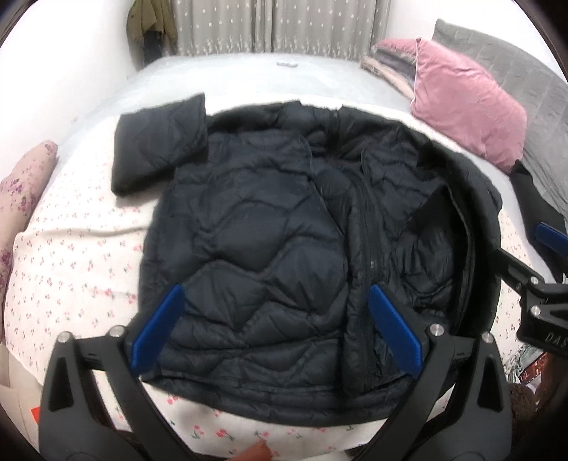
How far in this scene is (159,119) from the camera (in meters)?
0.31

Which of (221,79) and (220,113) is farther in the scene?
(221,79)

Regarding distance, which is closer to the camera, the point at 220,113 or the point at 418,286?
the point at 418,286

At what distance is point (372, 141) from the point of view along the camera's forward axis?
0.36 m

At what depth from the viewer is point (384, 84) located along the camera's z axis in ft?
2.71

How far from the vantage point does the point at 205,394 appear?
6.29 inches

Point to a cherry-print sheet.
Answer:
(78, 255)

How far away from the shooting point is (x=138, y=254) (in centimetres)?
26.2

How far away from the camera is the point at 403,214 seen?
10.89 inches

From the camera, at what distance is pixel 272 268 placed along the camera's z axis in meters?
0.22

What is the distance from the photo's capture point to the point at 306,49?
1.75 m

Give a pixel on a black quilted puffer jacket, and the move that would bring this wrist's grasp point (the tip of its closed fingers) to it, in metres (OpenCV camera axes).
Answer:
[269, 233], offset (-0.006, -0.030, 0.102)

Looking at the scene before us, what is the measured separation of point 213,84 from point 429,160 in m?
0.73

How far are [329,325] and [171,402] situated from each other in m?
0.19

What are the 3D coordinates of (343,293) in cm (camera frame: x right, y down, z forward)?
(6.6, 6.2, 20.1)

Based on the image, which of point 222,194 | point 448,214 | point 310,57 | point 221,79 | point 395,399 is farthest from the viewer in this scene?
point 310,57

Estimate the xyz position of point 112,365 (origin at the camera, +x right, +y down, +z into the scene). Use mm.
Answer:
(-53, 44, 45)

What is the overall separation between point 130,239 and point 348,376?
1.066 ft

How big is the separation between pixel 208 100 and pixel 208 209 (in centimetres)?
44.9

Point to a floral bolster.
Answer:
(21, 198)
